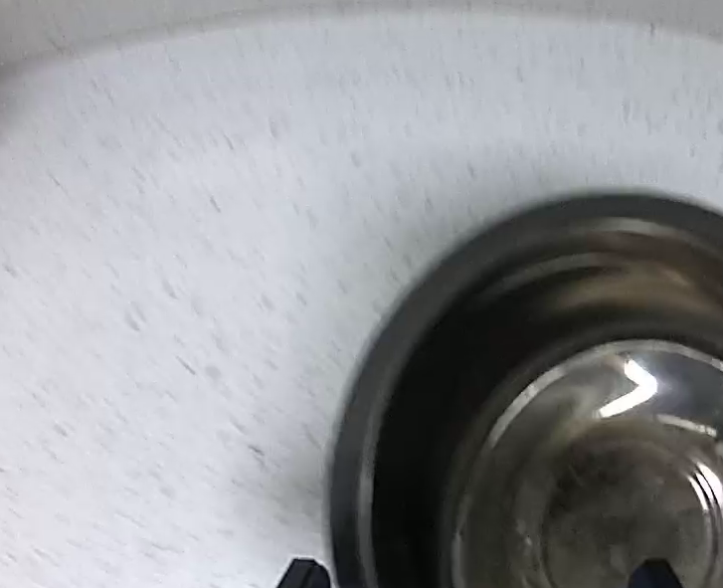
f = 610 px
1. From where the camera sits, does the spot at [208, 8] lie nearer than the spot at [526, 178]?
nope
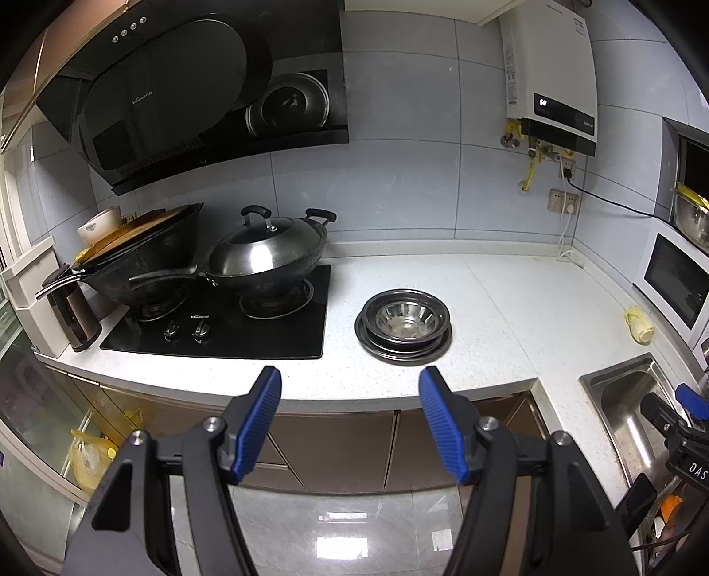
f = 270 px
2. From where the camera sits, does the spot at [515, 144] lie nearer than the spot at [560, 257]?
yep
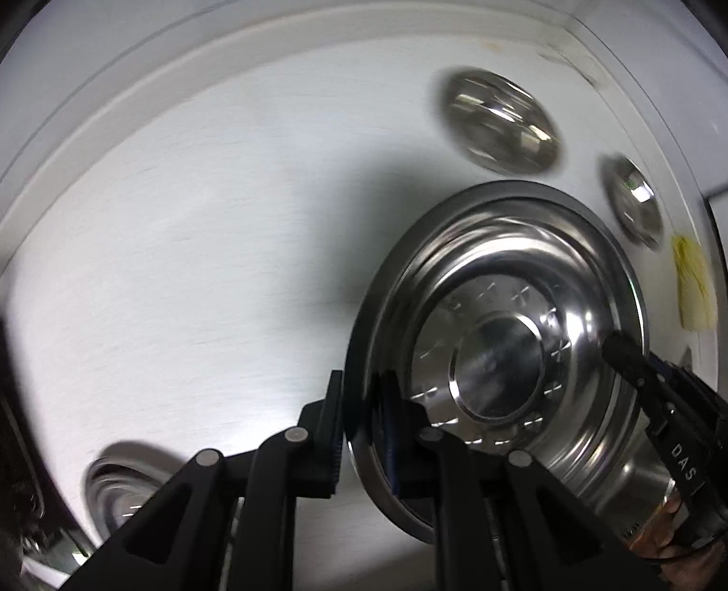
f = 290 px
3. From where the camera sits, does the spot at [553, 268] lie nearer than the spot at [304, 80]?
yep
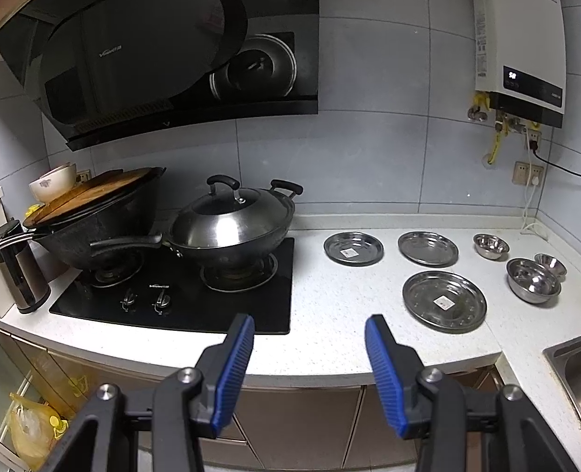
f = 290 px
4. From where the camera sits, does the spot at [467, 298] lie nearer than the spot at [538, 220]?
yep
